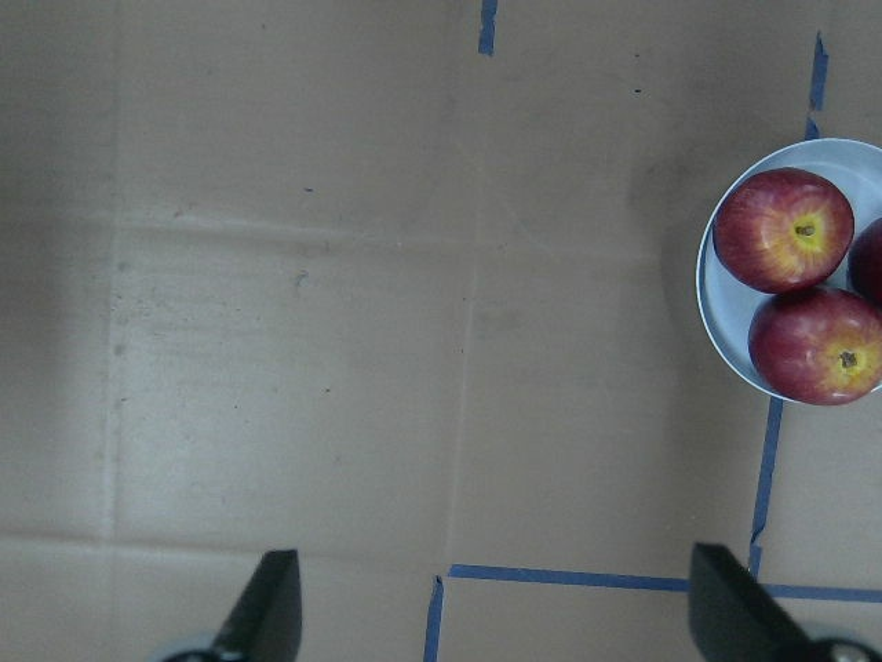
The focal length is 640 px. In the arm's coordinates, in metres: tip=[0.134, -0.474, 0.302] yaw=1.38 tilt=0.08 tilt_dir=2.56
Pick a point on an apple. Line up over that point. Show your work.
Apple: pixel (786, 226)
Going straight down, the gripper lands at: (449, 395)
Gap right in the image ~ 0.205 m
Gap up in the image ~ 0.108 m
Image right, in the arm's axes = (cos(yaw), sin(yaw)) = (cos(1.38), sin(1.38)) = (0.190, 0.982)
Image up, in the arm's axes = (-sin(yaw), cos(yaw)) = (-0.982, 0.190)
Move = gap right * image right + gap up * image up = 0.205 * (0.190, 0.982) + 0.108 * (-0.982, 0.190) = (-0.067, 0.222) m
Target = tip + move = (0.134, -0.474) + (-0.067, 0.222) = (0.067, -0.252) m
Distance to move = sqrt((-0.067)**2 + 0.222**2) = 0.232 m
Lined up already (within 0.02 m)? 0.232 >= 0.02, so no
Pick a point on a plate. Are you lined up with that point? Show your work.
Plate: pixel (849, 164)
Going straight down, the gripper lands at: (449, 395)
Gap right in the image ~ 0.285 m
Gap up in the image ~ 0.157 m
Image right, in the arm's axes = (cos(yaw), sin(yaw)) = (cos(1.38), sin(1.38)) = (0.190, 0.982)
Image up, in the arm's axes = (-sin(yaw), cos(yaw)) = (-0.982, 0.190)
Move = gap right * image right + gap up * image up = 0.285 * (0.190, 0.982) + 0.157 * (-0.982, 0.190) = (-0.100, 0.310) m
Target = tip + move = (0.134, -0.474) + (-0.100, 0.310) = (0.034, -0.164) m
Distance to move = sqrt((-0.100)**2 + 0.310**2) = 0.326 m
Lined up (within 0.02 m)? 0.326 >= 0.02, so no
